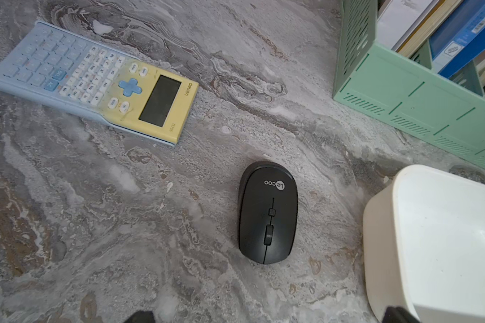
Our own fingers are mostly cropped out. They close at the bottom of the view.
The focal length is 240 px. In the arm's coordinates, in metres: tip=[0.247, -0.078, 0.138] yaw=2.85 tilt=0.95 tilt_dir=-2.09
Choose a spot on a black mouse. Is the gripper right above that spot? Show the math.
Black mouse: at (269, 199)
Spot straight below the gripper: (222, 310)
Offset right in the picture ≈ 0.032 m
Offset up in the picture ≈ 0.086 m
Picture right, in the arm's axes = (cos(yaw), sin(yaw)) = (cos(2.85), sin(2.85)) = (-0.958, 0.287)
Picture up, in the arm's axes = (-sin(yaw), cos(yaw)) = (-0.287, -0.958)
Move = offset right × picture right + offset up × picture up = 0.032 × (-0.958, 0.287) + 0.086 × (-0.287, -0.958) = (-0.055, -0.073) m
Target = tip + move = (0.247, -0.078) + (-0.055, -0.073) = (0.192, -0.151) m
Distance to move = √((-0.055)² + (-0.073)²) = 0.091 m
Lined up (within 0.02 m)? 0.091 ≥ 0.02, so no
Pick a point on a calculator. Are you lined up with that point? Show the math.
Calculator: at (59, 70)
Spot straight below the gripper: (222, 310)
Offset right in the picture ≈ -0.168 m
Offset up in the picture ≈ 0.188 m
Picture right, in the arm's axes = (cos(yaw), sin(yaw)) = (cos(2.85), sin(2.85)) = (-0.958, 0.287)
Picture up, in the arm's axes = (-sin(yaw), cos(yaw)) = (-0.287, -0.958)
Move = offset right × picture right + offset up × picture up = -0.168 × (-0.958, 0.287) + 0.188 × (-0.287, -0.958) = (0.107, -0.228) m
Target = tip + move = (0.247, -0.078) + (0.107, -0.228) = (0.354, -0.306) m
Distance to move = √(0.107² + (-0.228)²) = 0.252 m
Lined up (within 0.02 m)? 0.252 ≥ 0.02, so no
